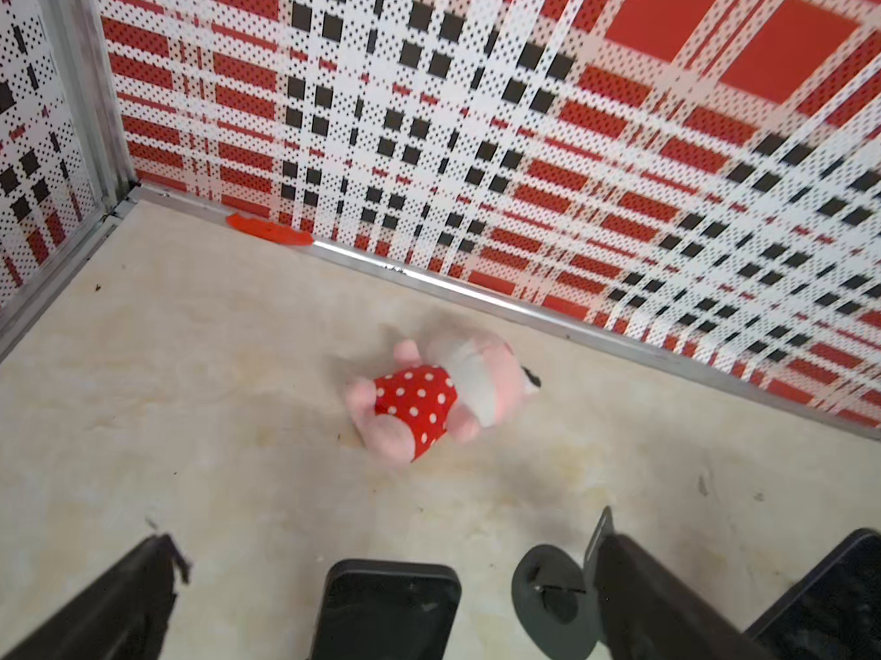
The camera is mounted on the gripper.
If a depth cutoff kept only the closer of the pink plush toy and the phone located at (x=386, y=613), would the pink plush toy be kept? no
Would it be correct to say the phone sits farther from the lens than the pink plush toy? no
